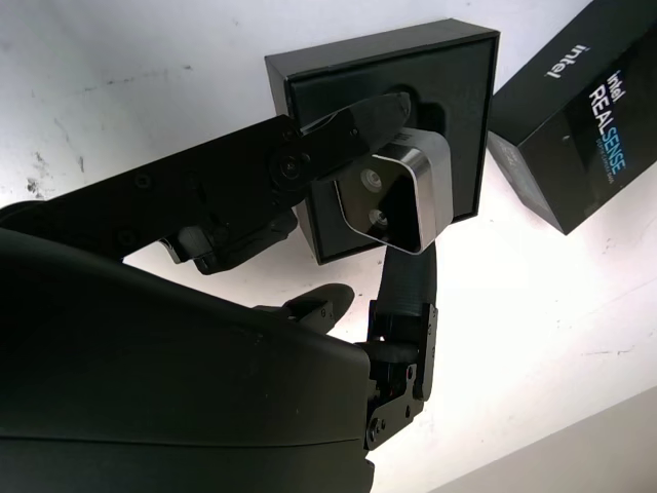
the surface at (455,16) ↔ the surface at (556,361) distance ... 0.360 meters
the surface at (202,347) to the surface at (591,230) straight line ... 0.334 meters
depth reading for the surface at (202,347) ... 0.061 meters
